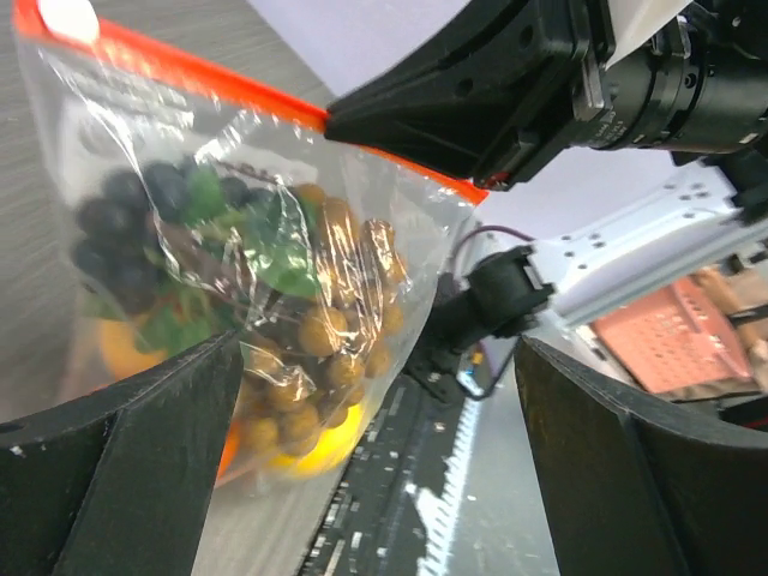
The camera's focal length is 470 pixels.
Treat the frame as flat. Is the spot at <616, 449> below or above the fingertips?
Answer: In the frame, the spot at <616, 449> is below the fingertips.
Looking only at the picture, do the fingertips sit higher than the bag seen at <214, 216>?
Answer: No.
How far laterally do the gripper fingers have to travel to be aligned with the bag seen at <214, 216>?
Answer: Looks like 75 millimeters left.
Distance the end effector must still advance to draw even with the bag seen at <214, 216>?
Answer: Approx. 79 millimeters.
